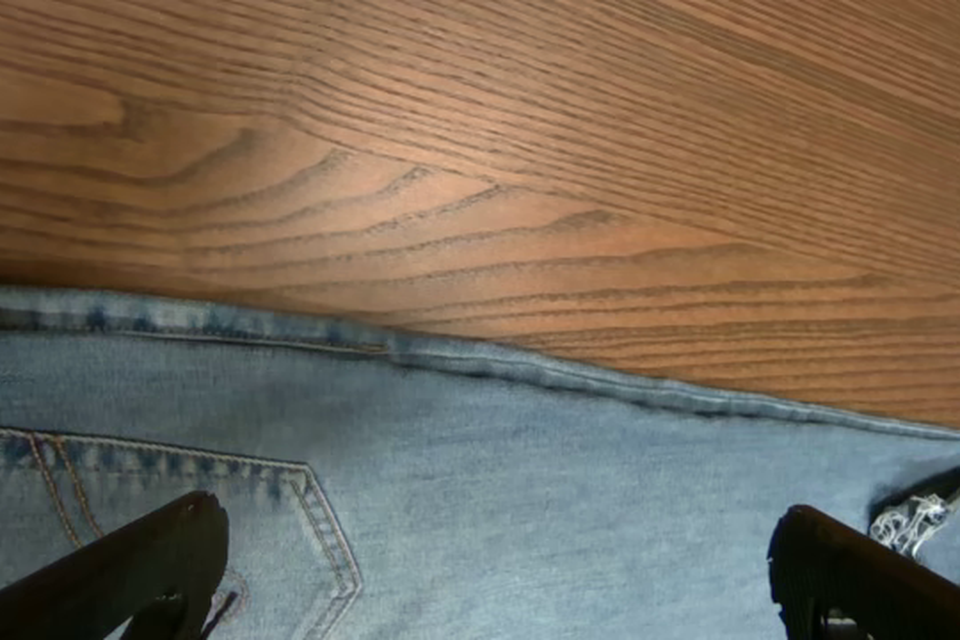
1. After going 7cm forward, am I still short of the denim near (x=479, y=489)? Reply YES or NO.
YES.
2. Work out how far left or right the denim near (x=479, y=489) is from the claw. (Unit: cm) Leave out the unit. Count right as positive.
-1
3. sideways offset the pocket near (x=36, y=489) vs gripper
(Unit: cm) Leave out the unit. Positive means right.
-16
